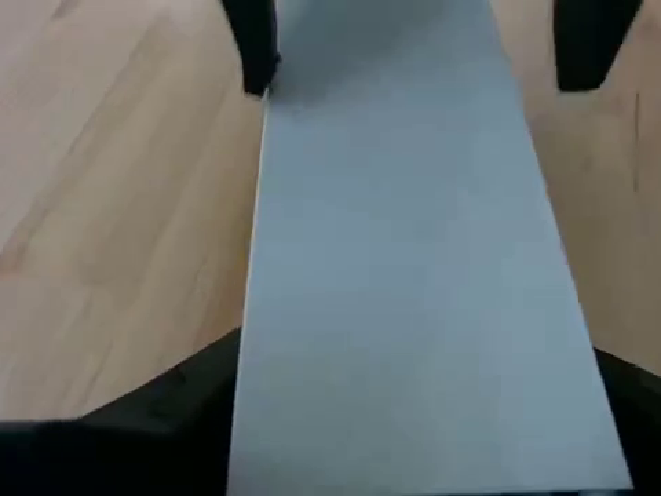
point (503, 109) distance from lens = 9.4 cm
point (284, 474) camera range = 6.1 cm
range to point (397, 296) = 7.5 cm
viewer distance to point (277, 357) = 7.0 cm
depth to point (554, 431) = 6.1 cm
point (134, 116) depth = 18.9 cm
